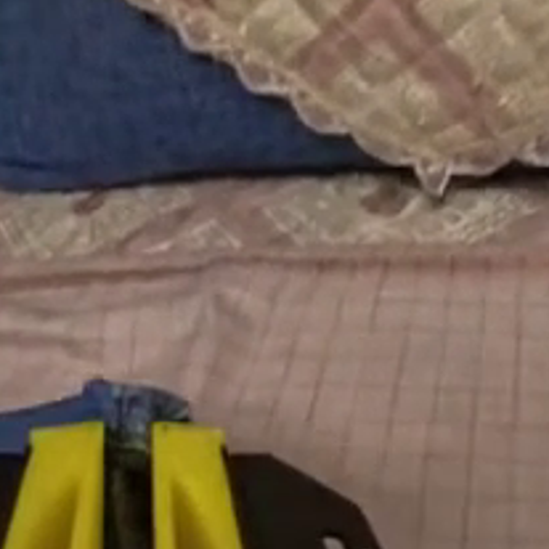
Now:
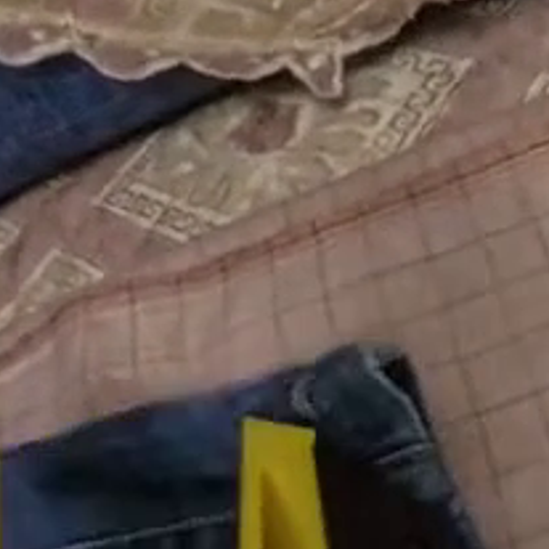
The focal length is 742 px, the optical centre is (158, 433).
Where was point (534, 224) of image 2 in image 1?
[519, 307]
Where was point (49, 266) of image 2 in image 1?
[206, 229]
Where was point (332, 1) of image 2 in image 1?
[456, 134]
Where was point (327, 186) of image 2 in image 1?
[406, 245]
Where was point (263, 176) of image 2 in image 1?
[370, 228]
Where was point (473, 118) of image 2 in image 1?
[516, 240]
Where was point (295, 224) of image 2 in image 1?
[376, 257]
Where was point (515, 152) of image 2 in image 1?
[527, 264]
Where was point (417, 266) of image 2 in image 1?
[438, 305]
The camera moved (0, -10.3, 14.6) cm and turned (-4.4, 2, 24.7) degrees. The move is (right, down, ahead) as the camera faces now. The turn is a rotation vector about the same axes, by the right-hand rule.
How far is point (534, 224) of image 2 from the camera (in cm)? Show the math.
Same point in image 1: (519, 307)
Lens distortion: too large to triangulate
Estimated depth ≈ 25.3 cm
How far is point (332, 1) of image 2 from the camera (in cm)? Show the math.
Same point in image 1: (456, 134)
Lens distortion: too large to triangulate
Estimated depth ≈ 27.7 cm
